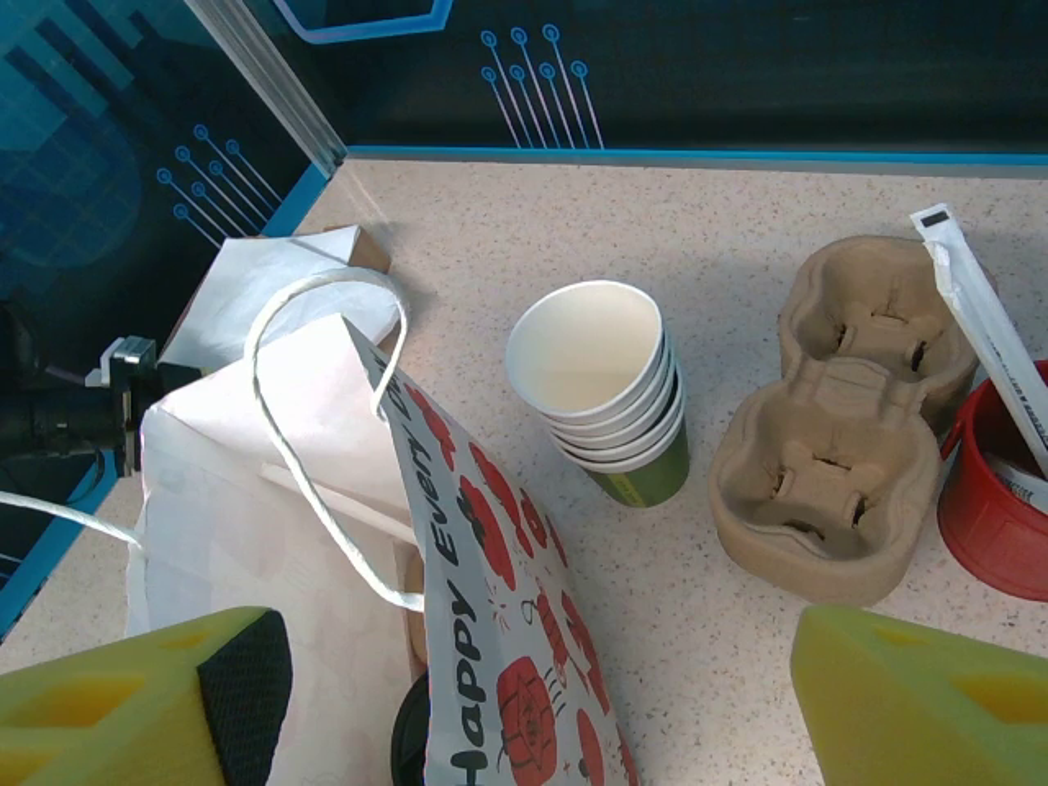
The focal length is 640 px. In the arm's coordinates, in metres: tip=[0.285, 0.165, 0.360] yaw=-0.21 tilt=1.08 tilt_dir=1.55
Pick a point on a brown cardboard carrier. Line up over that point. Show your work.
Brown cardboard carrier: pixel (824, 474)
Where the gripper would land: (742, 775)
Error right in the picture: about 0.079 m
Error up in the picture: about 0.147 m
Picture right, in the arm's axes = (cos(yaw), sin(yaw)) = (cos(-0.21), sin(-0.21)) = (0.978, -0.208)
Picture up, in the arm's axes = (-sin(yaw), cos(yaw)) = (0.208, 0.978)
Move = error right * picture right + error up * picture up = 0.079 * (0.978, -0.208) + 0.147 * (0.208, 0.978) = (0.108, 0.127) m
New position = tip + move = (0.285, 0.165) + (0.108, 0.127) = (0.393, 0.292) m
Length of the move = sqrt(0.108^2 + 0.127^2) = 0.167 m
Lined up to begin with (within 0.02 m)? 0.167 >= 0.02, so no
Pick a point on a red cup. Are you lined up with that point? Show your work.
Red cup: pixel (994, 533)
Where the gripper would land: (742, 775)
Error right in the picture: about 0.150 m
Error up in the picture: about 0.099 m
Picture right, in the arm's axes = (cos(yaw), sin(yaw)) = (cos(-0.21), sin(-0.21)) = (0.978, -0.208)
Picture up, in the arm's axes = (-sin(yaw), cos(yaw)) = (0.208, 0.978)
Move = error right * picture right + error up * picture up = 0.150 * (0.978, -0.208) + 0.099 * (0.208, 0.978) = (0.167, 0.066) m
New position = tip + move = (0.285, 0.165) + (0.167, 0.066) = (0.452, 0.231) m
Length of the move = sqrt(0.167^2 + 0.066^2) = 0.180 m
Lined up (within 0.02 m)? 0.180 >= 0.02, so no
